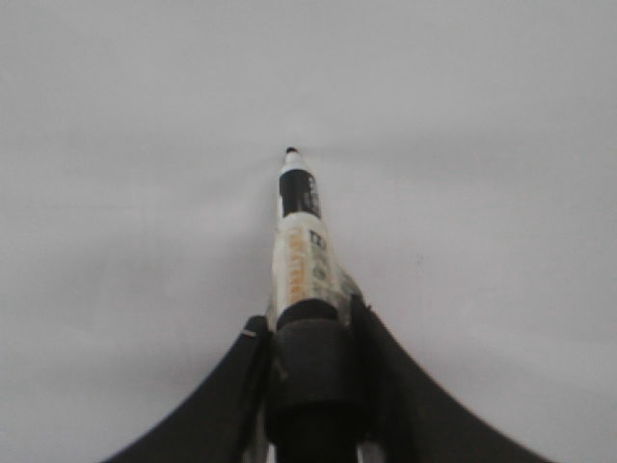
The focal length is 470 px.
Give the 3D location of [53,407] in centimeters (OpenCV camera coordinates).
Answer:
(-14.0, 10.4, 26.5)

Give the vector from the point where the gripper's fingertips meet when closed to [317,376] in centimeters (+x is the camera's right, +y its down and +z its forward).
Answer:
(-0.1, -0.4, -3.1)

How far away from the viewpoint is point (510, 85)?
18.5 centimetres

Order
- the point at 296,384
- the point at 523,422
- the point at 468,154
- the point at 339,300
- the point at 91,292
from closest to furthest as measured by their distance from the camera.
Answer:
the point at 296,384, the point at 339,300, the point at 468,154, the point at 91,292, the point at 523,422

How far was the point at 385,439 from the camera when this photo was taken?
0.213 feet

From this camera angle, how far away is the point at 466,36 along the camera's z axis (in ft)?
0.585

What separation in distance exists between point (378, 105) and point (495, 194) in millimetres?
63

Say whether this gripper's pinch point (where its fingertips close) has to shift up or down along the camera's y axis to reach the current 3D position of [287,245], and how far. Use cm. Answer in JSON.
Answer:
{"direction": "up", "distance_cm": 2.5}

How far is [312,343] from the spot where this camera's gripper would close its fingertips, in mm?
21

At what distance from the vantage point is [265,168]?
201mm

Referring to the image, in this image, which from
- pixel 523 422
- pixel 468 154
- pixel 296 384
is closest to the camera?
pixel 296 384

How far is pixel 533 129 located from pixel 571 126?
1.4 centimetres

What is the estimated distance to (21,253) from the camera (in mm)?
222

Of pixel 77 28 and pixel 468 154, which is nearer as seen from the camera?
pixel 77 28

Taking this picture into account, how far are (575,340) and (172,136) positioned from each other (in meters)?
0.221

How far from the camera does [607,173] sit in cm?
19.8

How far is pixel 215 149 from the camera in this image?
19.6cm

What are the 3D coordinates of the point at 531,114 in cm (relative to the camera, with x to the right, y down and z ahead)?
(8.9, -4.2, 18.9)

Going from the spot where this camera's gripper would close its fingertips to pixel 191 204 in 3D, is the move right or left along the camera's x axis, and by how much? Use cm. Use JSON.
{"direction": "left", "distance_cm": 5.3}

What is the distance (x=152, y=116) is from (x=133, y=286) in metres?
0.087

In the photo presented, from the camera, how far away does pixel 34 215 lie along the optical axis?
0.211m

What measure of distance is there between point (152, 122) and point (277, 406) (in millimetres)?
146

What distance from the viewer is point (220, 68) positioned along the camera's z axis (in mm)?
183

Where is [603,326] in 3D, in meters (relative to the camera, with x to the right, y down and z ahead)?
(0.150, 0.053, 0.240)

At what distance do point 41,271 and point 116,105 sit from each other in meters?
0.094

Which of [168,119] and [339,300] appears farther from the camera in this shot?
[168,119]

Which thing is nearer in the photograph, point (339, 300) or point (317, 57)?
point (339, 300)
